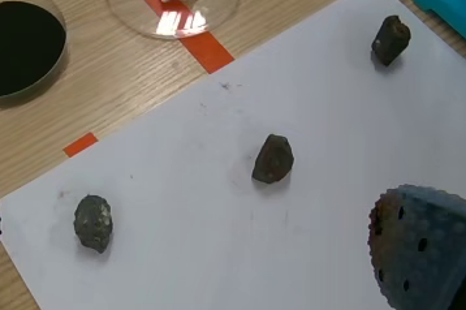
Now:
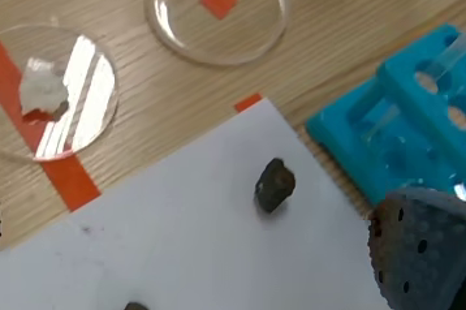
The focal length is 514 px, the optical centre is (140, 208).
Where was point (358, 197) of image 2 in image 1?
out of view
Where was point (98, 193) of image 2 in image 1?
[232, 59]
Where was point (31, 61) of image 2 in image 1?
out of view
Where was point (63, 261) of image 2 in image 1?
[207, 110]
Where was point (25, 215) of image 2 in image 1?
[171, 78]
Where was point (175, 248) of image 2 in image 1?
[303, 98]
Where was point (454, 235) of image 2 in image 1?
on the gripper
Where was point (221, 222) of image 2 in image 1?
[343, 76]
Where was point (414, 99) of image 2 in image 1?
out of view
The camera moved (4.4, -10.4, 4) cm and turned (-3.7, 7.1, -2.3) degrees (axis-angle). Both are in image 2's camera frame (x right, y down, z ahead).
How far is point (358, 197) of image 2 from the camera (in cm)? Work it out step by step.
Match in image 1: out of view, so can't triangulate
Estimated depth ≈ 29.1 cm
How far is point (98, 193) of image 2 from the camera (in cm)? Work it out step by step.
Match in image 1: (232, 59)
Lens distortion: small
Corrected for the turn = (232, 59) rotated by (3.7, -7.1, 2.3) degrees = (175, 27)
Shift in y = 27 - 193 = -166 px
Pixels from centre = 27 - 208 = -181 px
Depth = (focal length · move down - pixels from centre · move ahead) / shift = (514 · (-10.4) - (-181) · 4) / (-166) = (-5345.6 - (-724)) / (-166) = -4621.6 / (-166) = 27.8 cm
